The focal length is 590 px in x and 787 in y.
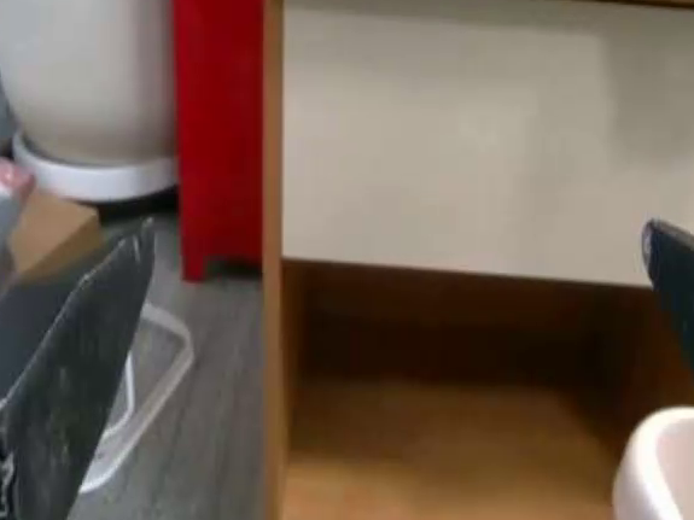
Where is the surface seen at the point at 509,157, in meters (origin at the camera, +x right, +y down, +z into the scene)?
(0.108, -0.051, 0.391)

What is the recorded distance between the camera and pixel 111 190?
1.054 metres

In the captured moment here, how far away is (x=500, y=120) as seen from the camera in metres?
0.382

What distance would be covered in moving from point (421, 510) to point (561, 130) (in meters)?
0.299

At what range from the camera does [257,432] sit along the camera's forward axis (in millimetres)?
724

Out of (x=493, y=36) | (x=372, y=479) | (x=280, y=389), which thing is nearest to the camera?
(x=493, y=36)

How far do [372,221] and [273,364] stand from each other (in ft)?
0.395

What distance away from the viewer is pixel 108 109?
99.4 cm

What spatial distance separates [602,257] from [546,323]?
1.252 ft

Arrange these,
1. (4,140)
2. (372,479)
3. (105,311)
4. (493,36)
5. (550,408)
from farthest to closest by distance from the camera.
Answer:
(4,140) → (550,408) → (372,479) → (493,36) → (105,311)

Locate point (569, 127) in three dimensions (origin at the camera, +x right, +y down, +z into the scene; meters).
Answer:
(0.144, -0.065, 0.381)

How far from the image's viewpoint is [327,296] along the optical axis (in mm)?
783

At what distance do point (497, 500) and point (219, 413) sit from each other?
0.349m

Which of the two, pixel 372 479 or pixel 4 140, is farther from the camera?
pixel 4 140

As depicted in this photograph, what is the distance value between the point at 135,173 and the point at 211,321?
317mm

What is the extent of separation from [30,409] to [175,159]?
106.7 centimetres

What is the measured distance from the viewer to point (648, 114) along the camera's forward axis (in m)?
0.375

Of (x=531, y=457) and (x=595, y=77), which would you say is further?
(x=531, y=457)

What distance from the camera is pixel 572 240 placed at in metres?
0.411

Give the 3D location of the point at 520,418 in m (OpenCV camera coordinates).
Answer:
(0.191, 0.129, 0.659)

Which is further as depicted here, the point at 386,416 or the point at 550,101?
the point at 386,416

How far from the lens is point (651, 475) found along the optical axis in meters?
0.297

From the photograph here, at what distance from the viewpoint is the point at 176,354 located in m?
0.821
